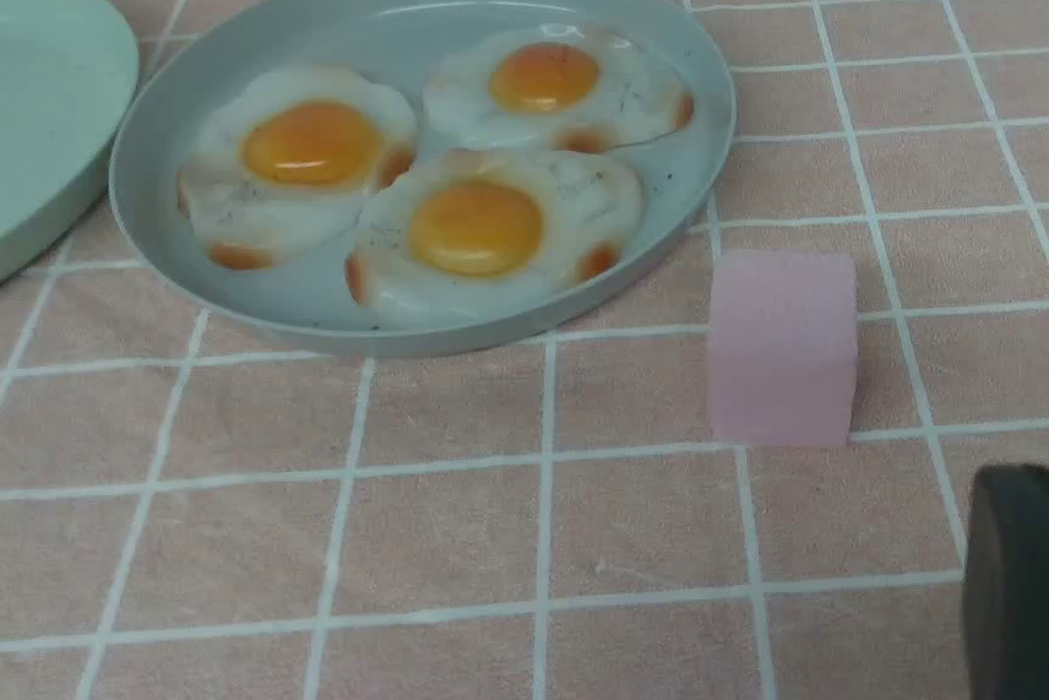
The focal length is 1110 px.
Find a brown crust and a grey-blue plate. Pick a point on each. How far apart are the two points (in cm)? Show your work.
Brown crust: pixel (237, 256), depth ≈ 31.8 cm
Grey-blue plate: pixel (378, 17), depth ≈ 39.9 cm
Offset in the image plane ≈ 8.9 cm
Depth offset = 39.9 - 31.8 = 8.1 cm
Distance = √(offset in the image plane² + depth offset²) = √(8.9² + 8.1²) = 12.0 cm
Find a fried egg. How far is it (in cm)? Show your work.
Location: (306, 144)
Edge pixels: (195, 236), (388, 87)
Size in pixels = √((388 - 195)² + (236 - 87)²) = 244 px
True size ≈ 8.0 cm
Depth = focal length · true size / size in pixels = 1110 · 8.0 / 244 = 36.4 cm
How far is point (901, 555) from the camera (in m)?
0.251
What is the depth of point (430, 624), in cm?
24.3
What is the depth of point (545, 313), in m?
0.289
